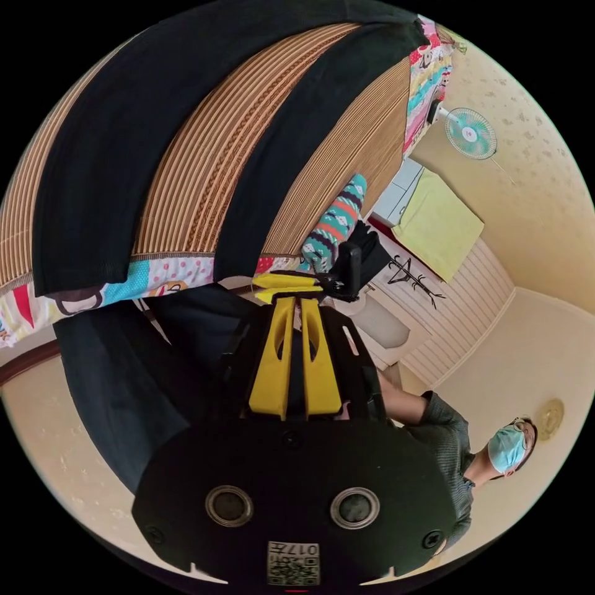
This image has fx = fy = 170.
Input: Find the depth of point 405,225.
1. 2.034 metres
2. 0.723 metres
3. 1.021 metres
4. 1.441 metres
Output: 4
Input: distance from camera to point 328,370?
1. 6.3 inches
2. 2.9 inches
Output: 2
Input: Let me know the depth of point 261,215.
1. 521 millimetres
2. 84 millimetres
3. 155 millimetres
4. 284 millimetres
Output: 4
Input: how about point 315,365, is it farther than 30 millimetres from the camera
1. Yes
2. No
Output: 1
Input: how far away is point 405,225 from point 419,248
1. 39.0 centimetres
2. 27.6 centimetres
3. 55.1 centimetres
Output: 2
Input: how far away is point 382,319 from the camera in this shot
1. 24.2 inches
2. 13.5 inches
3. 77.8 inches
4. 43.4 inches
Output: 3
